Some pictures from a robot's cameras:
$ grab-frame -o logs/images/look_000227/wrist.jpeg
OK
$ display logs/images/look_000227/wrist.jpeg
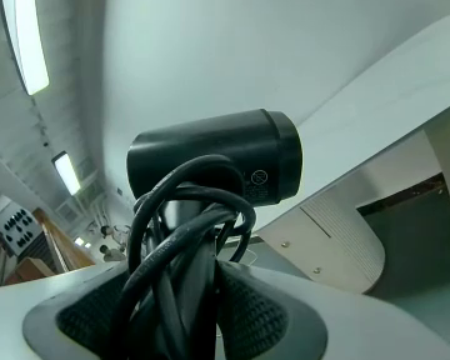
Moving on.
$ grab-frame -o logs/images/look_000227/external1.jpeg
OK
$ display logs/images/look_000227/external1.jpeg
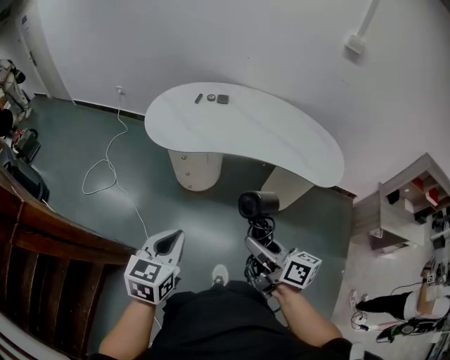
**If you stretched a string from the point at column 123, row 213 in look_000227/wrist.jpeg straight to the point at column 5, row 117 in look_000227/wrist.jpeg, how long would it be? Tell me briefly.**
364.1 centimetres or so.

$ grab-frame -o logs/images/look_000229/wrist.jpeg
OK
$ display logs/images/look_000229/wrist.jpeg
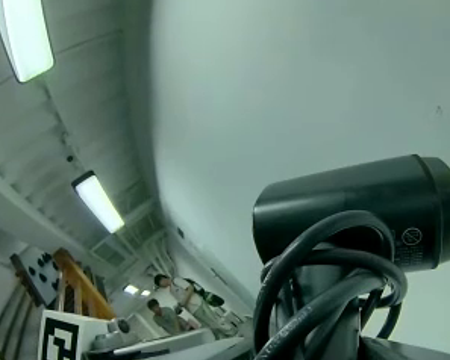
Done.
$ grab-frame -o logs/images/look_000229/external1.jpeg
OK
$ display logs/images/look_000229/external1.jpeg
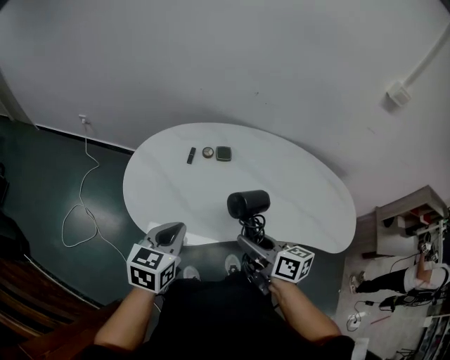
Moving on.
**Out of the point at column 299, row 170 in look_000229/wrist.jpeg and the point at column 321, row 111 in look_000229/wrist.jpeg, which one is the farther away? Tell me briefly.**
The point at column 299, row 170 in look_000229/wrist.jpeg, I'd say.

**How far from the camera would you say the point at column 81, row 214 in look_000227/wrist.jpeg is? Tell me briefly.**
About 365.3 centimetres from the camera.

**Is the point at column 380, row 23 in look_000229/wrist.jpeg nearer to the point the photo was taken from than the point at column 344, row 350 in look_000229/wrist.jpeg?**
no

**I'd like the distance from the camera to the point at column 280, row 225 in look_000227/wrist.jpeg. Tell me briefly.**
69.0 centimetres or so.

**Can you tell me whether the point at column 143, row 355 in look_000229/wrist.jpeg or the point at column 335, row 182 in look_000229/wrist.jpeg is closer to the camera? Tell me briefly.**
That would be the point at column 335, row 182 in look_000229/wrist.jpeg.

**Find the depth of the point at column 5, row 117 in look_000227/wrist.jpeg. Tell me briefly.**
The point at column 5, row 117 in look_000227/wrist.jpeg sits about 88.8 centimetres away.

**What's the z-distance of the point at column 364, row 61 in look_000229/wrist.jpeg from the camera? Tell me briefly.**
Around 47.1 centimetres.

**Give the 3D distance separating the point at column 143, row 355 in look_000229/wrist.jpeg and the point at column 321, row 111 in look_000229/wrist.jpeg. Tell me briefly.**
It comes to 69.1 centimetres.

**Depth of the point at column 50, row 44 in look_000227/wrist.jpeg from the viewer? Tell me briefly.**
About 88.8 centimetres.

